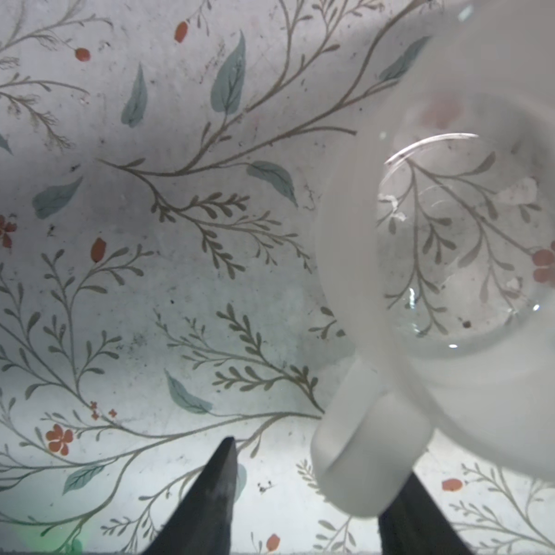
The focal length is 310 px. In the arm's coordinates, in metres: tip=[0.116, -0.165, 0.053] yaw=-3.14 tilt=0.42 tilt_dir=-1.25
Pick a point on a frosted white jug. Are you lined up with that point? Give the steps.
Frosted white jug: at (533, 288)
Where the gripper would land: (315, 390)
Gap right in the image: about 0.088 m
Gap up in the image: about 0.044 m
Image right, in the arm's axes = (cos(yaw), sin(yaw)) = (cos(-3.14), sin(-3.14)) = (-1.000, -0.002)
Image up, in the arm's axes = (-sin(yaw), cos(yaw)) = (0.002, -1.000)
Move = gap right * image right + gap up * image up = 0.088 * (-1.000, -0.002) + 0.044 * (0.002, -1.000) = (-0.088, -0.044) m
New position = tip + move = (0.116, -0.165) + (-0.088, -0.044) = (0.028, -0.209) m
Distance to move = sqrt((-0.088)^2 + (-0.044)^2) = 0.098 m
Lined up (within 0.02 m)? 0.098 >= 0.02, so no
